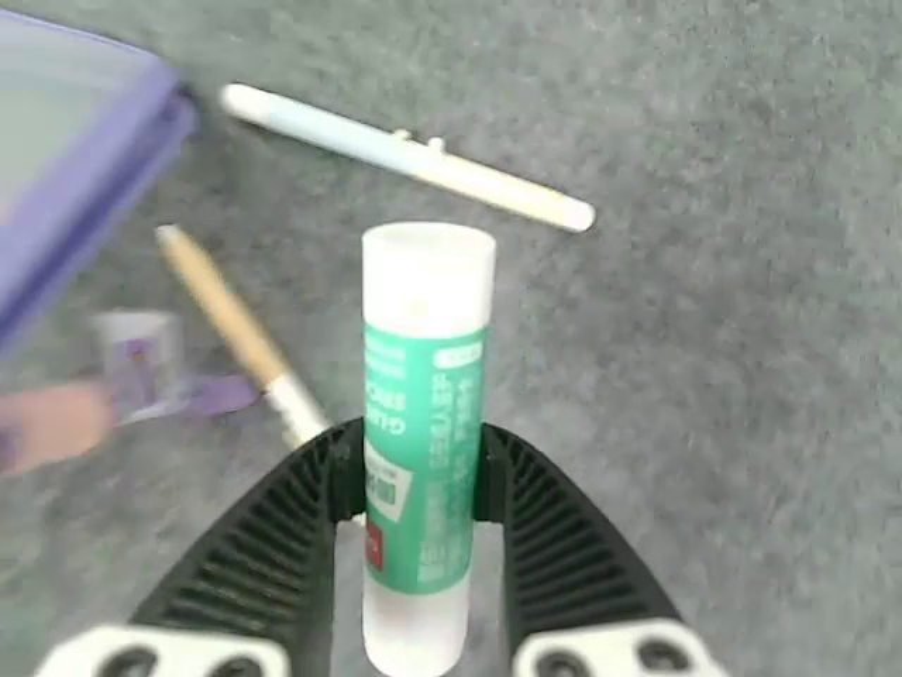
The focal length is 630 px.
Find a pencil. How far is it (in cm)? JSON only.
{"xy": [226, 305], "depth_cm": 24.2}
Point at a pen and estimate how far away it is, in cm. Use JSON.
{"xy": [409, 157], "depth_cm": 24.5}
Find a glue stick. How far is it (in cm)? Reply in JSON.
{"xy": [429, 323], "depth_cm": 10.2}
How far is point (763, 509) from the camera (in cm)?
27.8
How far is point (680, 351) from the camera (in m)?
0.270
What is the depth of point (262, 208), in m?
0.243
